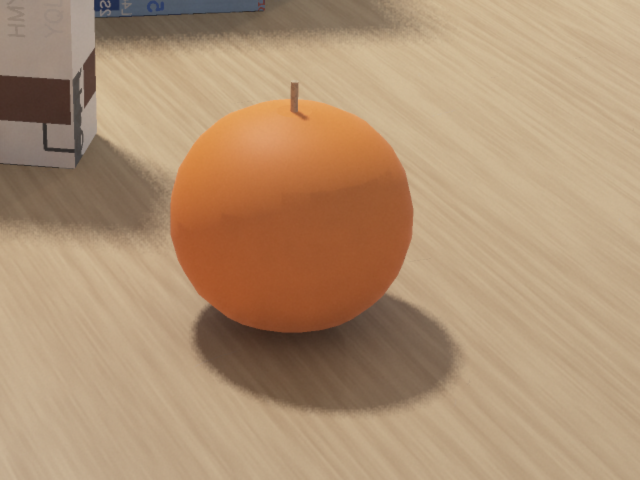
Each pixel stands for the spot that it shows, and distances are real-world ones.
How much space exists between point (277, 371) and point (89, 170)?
0.585 ft

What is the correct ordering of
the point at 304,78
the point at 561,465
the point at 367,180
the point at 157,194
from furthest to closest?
the point at 304,78
the point at 157,194
the point at 367,180
the point at 561,465

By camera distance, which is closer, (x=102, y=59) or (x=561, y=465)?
(x=561, y=465)

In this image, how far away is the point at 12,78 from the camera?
2.460 ft

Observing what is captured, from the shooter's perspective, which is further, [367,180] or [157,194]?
[157,194]

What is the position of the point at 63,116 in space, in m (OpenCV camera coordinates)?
(-0.100, -0.048, 0.754)

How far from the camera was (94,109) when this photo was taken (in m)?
0.790

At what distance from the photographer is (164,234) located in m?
0.711

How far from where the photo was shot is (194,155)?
0.623 metres

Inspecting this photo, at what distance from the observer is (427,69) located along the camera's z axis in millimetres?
881

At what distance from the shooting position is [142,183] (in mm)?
753

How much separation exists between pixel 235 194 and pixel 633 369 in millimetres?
142

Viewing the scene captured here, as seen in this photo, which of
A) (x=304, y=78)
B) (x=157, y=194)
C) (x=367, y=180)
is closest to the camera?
(x=367, y=180)

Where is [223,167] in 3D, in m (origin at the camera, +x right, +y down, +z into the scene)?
(-0.030, -0.023, 0.609)

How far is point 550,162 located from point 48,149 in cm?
20.2

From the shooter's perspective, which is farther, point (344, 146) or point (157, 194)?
point (157, 194)

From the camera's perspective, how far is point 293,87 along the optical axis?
24.36 inches

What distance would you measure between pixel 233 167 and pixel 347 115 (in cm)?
4.6

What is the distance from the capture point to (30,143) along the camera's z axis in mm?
761

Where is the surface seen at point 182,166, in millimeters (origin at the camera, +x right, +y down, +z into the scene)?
(-45, -24, 630)

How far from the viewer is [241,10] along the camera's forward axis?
947mm

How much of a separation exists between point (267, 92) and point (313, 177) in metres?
0.251
